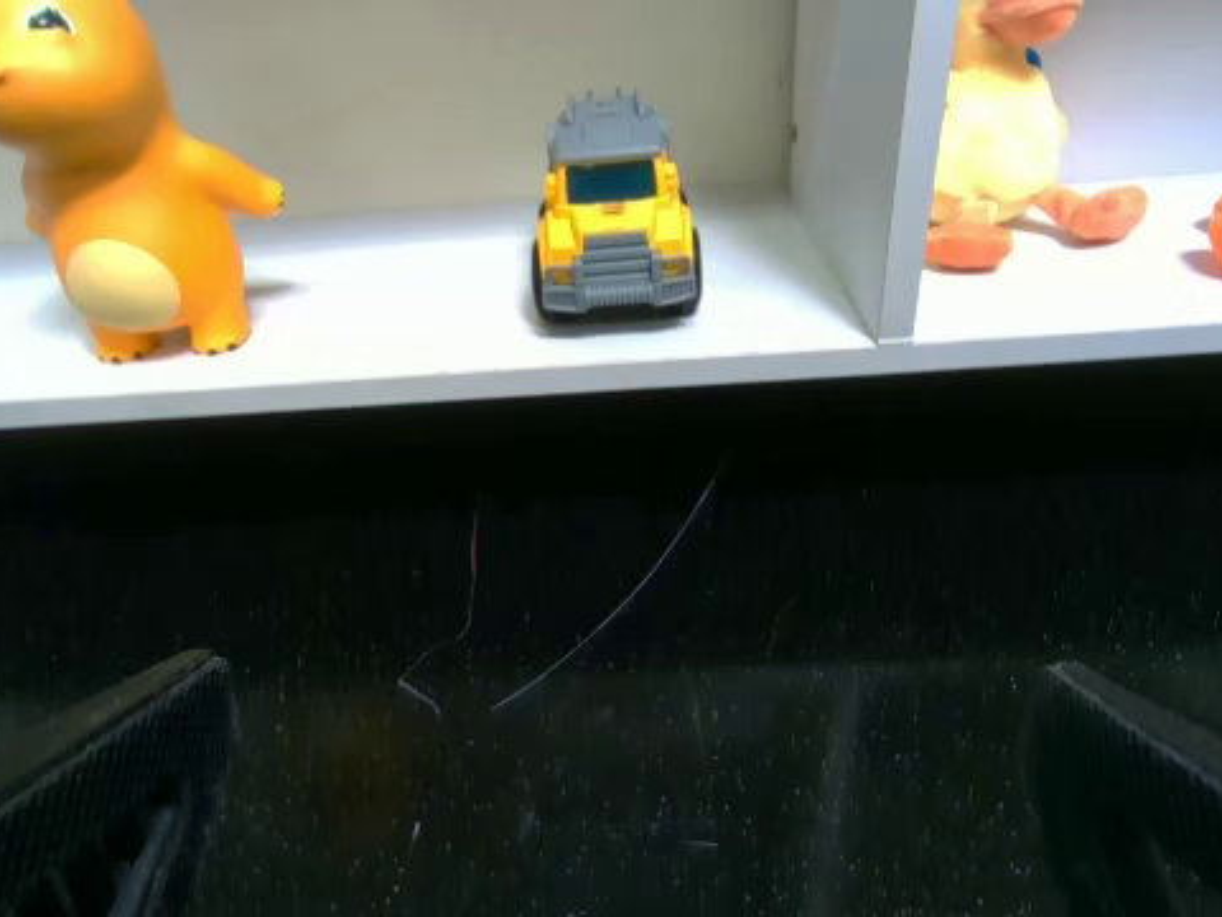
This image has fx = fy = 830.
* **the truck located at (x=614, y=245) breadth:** 5.4 cm
